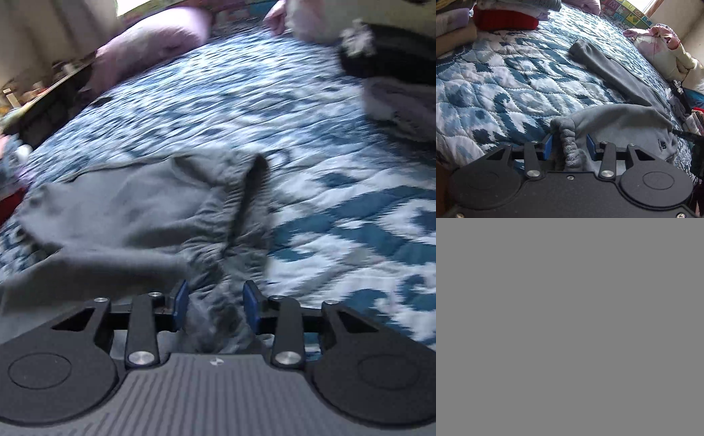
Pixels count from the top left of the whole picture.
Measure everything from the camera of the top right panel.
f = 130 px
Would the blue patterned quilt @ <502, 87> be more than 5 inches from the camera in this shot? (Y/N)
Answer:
Y
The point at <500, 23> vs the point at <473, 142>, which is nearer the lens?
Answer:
That would be the point at <473, 142>.
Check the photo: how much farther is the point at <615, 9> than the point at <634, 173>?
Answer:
46.0 inches farther.
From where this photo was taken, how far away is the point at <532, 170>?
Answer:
2.5 inches from the camera.
